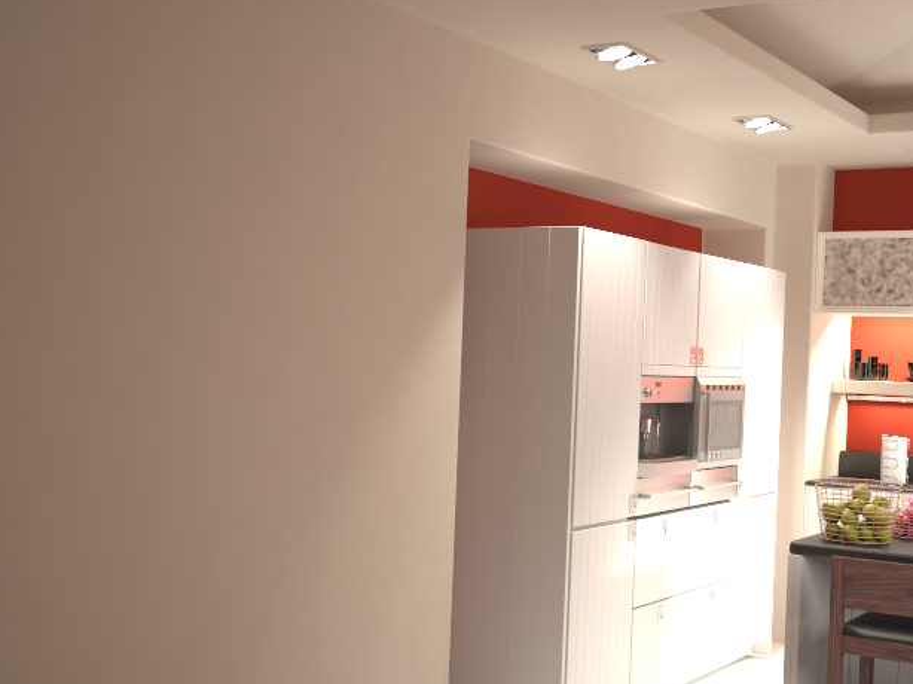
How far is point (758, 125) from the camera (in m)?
6.951
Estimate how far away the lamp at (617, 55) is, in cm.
557.9
